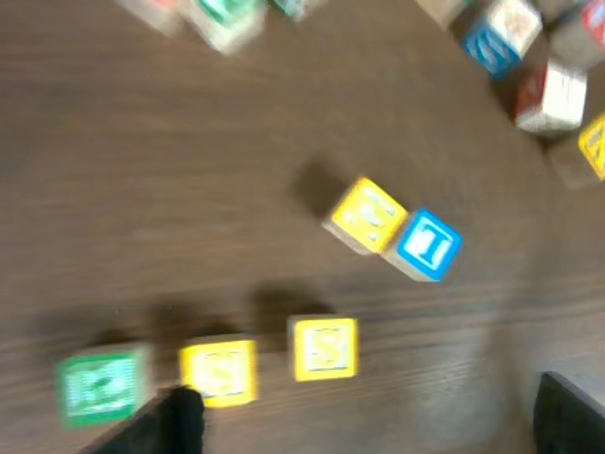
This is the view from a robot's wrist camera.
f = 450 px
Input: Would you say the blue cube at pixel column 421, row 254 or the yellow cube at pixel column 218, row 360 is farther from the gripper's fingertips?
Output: The blue cube
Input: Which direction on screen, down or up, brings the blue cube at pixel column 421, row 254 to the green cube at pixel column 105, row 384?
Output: Down
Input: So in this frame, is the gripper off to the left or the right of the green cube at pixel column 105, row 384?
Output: Right
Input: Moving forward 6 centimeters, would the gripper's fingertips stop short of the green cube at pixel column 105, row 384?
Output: Yes
